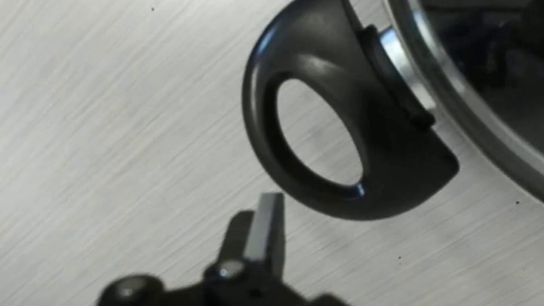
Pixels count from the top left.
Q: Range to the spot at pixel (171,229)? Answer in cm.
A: 36.0 centimeters.
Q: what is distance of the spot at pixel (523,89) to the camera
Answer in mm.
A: 165 millimeters.
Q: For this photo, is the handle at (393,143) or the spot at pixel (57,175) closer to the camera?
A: The handle at (393,143).
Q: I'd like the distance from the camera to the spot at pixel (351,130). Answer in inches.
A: 7.2 inches.
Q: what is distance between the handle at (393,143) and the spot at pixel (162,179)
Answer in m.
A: 0.201 meters.
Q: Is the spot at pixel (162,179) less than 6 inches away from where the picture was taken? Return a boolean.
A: False
